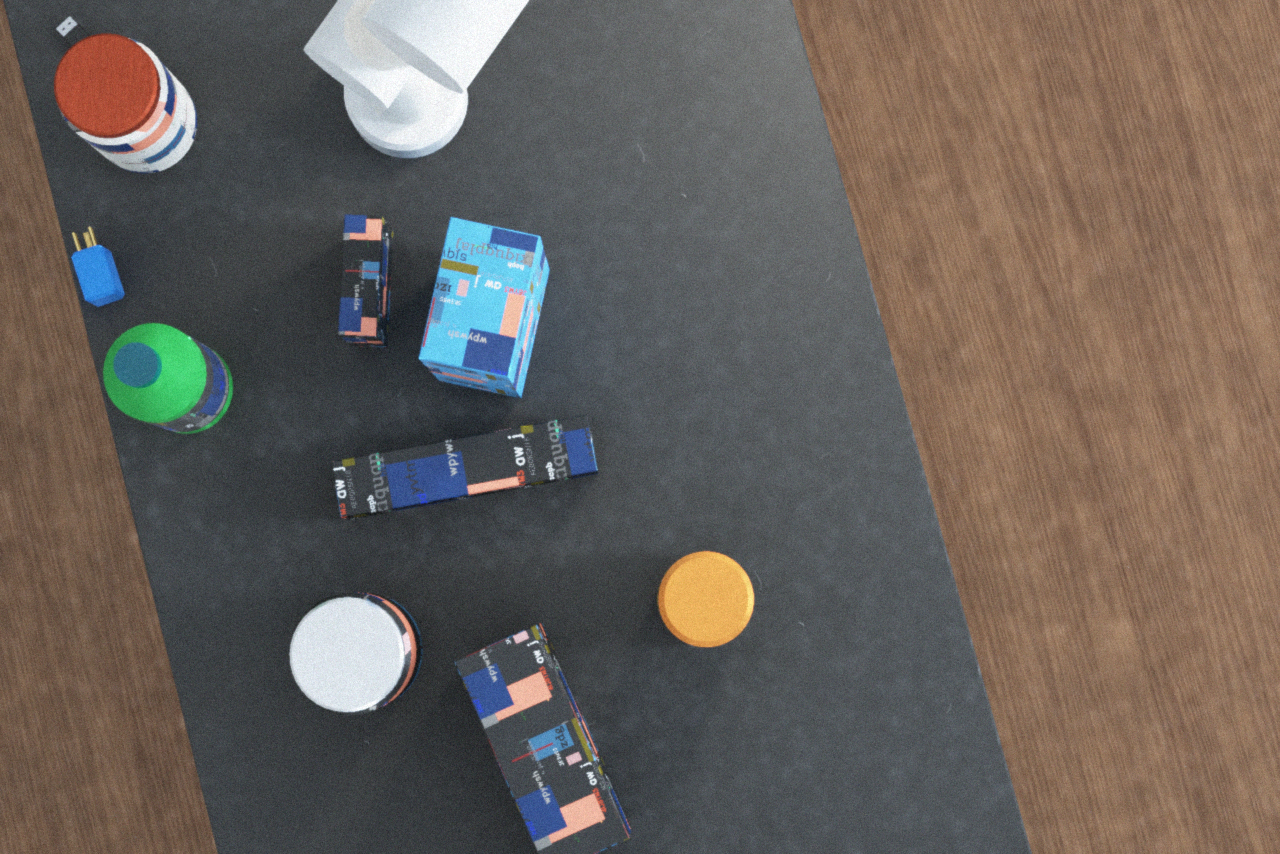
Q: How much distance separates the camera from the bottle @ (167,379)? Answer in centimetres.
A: Relative to the camera, the bottle @ (167,379) sits at a depth of 147 cm.
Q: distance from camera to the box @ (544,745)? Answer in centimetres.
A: The box @ (544,745) lies at roughly 149 cm from the camera.
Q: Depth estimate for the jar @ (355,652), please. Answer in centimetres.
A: The range from the camera to the jar @ (355,652) is 149 cm.
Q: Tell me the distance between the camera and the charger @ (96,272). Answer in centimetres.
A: From where the picture was taken, the charger @ (96,272) is about 158 cm away.
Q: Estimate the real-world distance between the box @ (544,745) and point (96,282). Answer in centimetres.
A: The 3D distance between the box @ (544,745) and point (96,282) comes to 48 cm.
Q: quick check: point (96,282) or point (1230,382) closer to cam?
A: Depth-wise, of point (96,282) and point (1230,382), the nearer is point (96,282).
